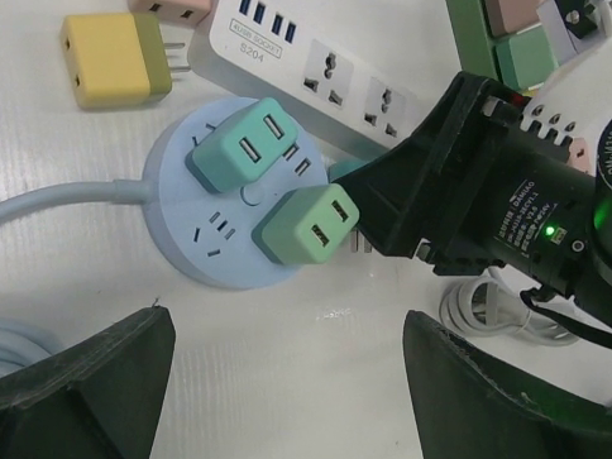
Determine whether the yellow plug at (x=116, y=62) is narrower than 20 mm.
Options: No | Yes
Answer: No
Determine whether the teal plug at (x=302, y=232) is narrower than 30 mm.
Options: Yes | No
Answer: No
